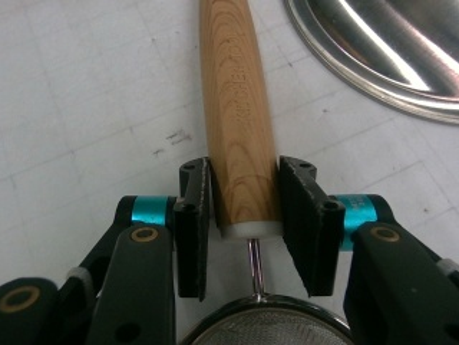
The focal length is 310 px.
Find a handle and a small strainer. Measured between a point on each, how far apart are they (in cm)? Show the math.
Handle: at (235, 108), depth ~ 10.4 cm
Small strainer: at (300, 319), depth ~ 8.3 cm
Gap in the image plane ~ 6.3 cm
Depth gap = 10.4 - 8.3 = 2.1 cm
Total distance = sqrt(gap in the image plane**2 + depth gap**2) = sqrt(6.3**2 + 2.1**2) = 6.6 cm
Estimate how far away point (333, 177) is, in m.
0.115
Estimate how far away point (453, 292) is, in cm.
4.9
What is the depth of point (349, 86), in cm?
12.7
